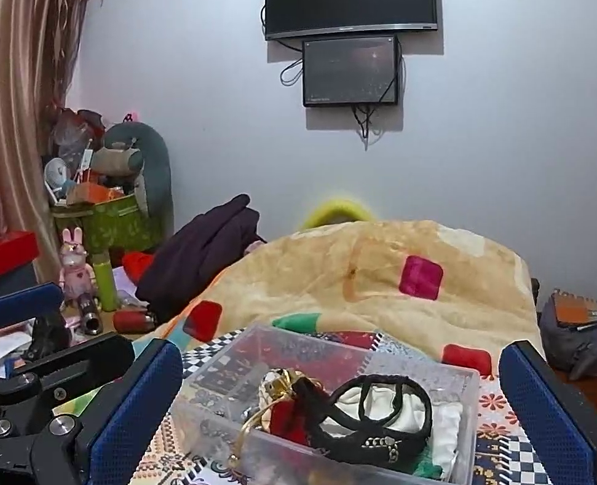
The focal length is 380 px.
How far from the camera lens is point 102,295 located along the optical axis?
3.616 feet

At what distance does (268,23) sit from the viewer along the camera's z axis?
1.439 m

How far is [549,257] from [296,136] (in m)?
1.236

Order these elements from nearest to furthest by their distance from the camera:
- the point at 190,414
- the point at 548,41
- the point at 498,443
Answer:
the point at 190,414
the point at 498,443
the point at 548,41

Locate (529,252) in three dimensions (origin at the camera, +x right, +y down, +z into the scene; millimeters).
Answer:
(985, 44, 1415)

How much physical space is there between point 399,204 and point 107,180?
1.458 metres

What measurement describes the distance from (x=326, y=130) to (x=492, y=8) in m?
0.892

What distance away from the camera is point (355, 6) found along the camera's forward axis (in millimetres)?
1297

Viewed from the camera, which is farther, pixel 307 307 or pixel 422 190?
pixel 422 190

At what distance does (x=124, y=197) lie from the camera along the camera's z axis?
1.686m

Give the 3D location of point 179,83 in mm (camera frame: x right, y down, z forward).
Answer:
(-613, -794, 1738)

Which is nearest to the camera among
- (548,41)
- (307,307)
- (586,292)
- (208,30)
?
(307,307)

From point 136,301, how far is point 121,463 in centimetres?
110.5

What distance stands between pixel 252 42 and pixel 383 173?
84.9 centimetres

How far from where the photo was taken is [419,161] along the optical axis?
147.8cm

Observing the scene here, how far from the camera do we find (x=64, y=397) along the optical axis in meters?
0.107

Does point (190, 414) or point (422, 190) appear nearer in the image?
point (190, 414)

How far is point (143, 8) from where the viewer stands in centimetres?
169.1

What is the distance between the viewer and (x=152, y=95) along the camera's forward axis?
1.810 meters

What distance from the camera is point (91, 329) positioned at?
96.5 cm

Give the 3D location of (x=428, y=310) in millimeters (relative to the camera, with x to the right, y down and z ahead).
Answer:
(242, 129, 679)

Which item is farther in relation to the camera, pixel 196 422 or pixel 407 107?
pixel 407 107

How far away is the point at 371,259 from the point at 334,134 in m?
0.916
